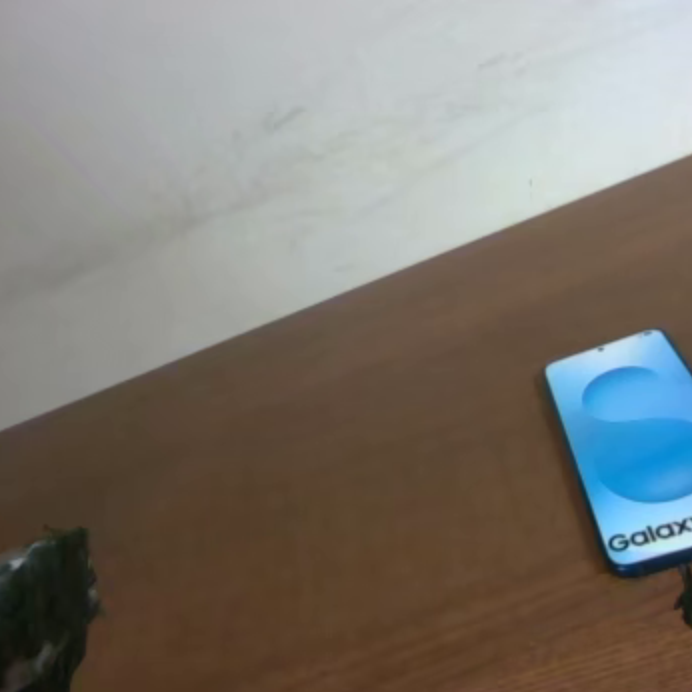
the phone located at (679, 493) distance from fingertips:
229 mm
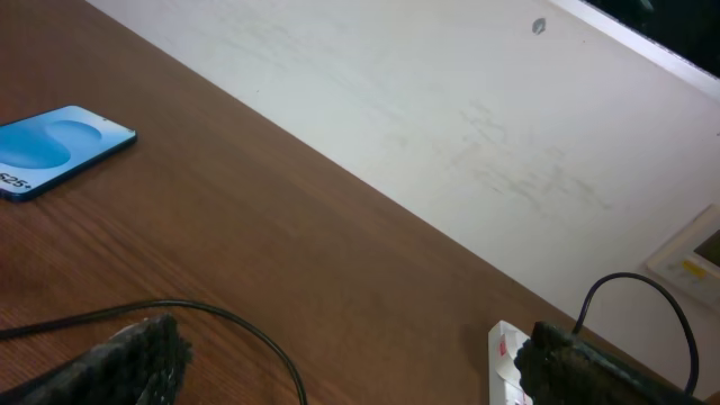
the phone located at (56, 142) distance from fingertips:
383 mm
